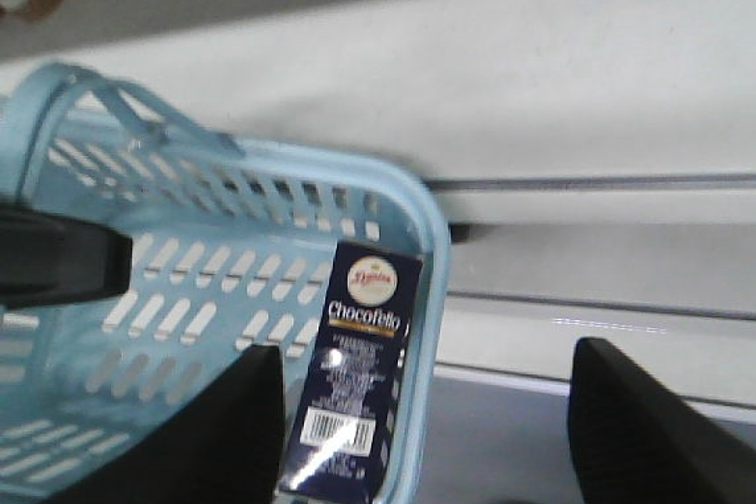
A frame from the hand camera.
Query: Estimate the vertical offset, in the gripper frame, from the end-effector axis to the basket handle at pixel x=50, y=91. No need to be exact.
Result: 3 cm up.
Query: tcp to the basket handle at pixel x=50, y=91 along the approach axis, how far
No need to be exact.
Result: 15 cm.
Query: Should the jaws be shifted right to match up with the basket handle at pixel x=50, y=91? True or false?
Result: False.
